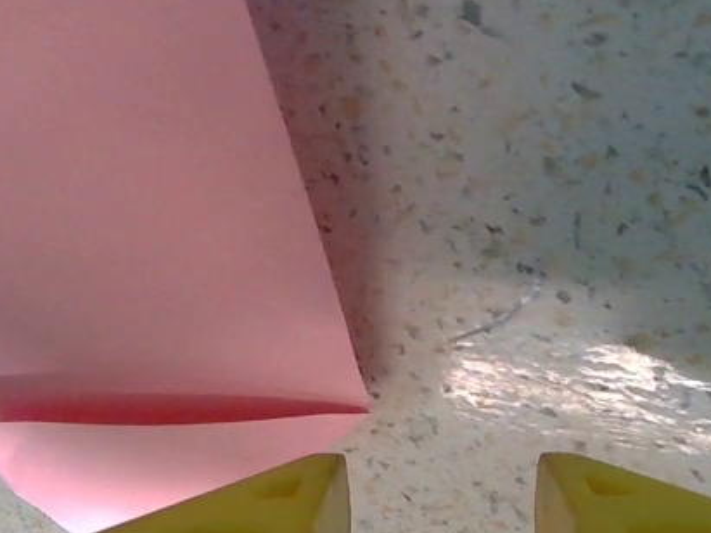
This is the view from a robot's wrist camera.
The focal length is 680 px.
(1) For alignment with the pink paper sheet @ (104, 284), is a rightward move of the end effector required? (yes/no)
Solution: no
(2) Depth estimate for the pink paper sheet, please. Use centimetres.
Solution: 13.3
